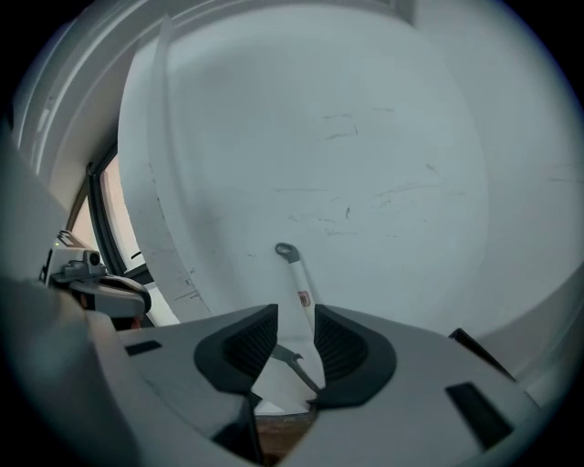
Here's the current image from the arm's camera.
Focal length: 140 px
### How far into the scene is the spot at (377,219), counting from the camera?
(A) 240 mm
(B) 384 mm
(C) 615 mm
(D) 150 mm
A

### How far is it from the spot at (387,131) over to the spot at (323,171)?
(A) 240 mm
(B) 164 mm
B

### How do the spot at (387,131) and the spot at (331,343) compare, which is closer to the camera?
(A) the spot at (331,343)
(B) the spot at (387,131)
A

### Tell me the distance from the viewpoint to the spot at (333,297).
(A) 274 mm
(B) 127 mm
A

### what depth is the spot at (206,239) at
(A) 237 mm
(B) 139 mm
A

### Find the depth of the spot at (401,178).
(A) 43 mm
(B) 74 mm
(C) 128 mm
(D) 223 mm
D

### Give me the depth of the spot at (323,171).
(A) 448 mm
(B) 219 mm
B

